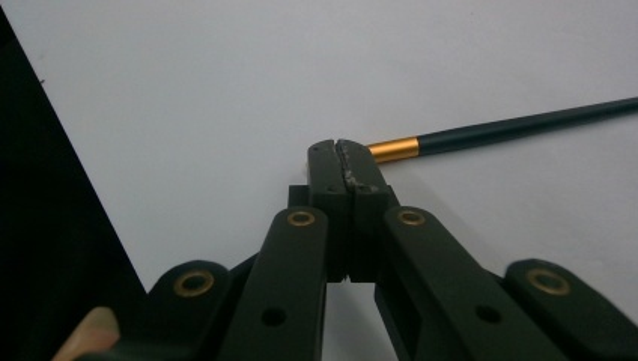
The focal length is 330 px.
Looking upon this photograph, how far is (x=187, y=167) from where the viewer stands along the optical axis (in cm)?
14.1

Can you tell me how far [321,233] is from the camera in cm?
7.0

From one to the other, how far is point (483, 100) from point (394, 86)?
3.7 cm

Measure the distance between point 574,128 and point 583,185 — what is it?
0.081 feet

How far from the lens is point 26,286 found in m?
0.135

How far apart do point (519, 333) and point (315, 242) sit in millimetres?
37

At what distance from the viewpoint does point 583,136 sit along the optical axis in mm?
125

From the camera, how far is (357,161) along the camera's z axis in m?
0.096

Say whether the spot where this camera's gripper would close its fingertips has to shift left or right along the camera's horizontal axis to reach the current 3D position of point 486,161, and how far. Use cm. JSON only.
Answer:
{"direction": "right", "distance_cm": 5.6}

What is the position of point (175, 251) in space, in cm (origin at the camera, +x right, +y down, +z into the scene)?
(-5.5, 2.8, 12.6)

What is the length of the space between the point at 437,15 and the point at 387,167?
0.087m

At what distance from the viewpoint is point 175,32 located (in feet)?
0.580

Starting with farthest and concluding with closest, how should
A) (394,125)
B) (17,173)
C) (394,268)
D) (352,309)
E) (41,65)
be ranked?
(41,65) → (17,173) → (394,125) → (352,309) → (394,268)

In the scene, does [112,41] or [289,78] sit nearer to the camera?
[289,78]

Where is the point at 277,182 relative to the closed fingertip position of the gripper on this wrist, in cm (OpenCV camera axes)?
(-2.5, -0.5, 2.0)

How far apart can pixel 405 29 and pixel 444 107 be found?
48 millimetres

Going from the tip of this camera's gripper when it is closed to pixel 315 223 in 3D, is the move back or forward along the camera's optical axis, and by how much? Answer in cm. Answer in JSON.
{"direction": "back", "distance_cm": 3.8}

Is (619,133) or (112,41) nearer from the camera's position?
(619,133)

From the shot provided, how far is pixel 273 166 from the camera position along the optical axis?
0.136 metres

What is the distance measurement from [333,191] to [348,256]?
0.059 ft

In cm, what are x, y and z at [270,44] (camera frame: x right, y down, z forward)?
(-2.4, -6.8, 16.4)

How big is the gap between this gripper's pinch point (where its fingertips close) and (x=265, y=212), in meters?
0.034

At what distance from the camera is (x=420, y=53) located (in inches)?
5.92

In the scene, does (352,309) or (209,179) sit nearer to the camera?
(352,309)

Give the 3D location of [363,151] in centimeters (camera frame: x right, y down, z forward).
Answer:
(1.4, -0.9, 10.3)

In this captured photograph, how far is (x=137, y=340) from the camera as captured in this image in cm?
4.7

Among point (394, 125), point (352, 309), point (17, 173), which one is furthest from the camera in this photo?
point (17, 173)
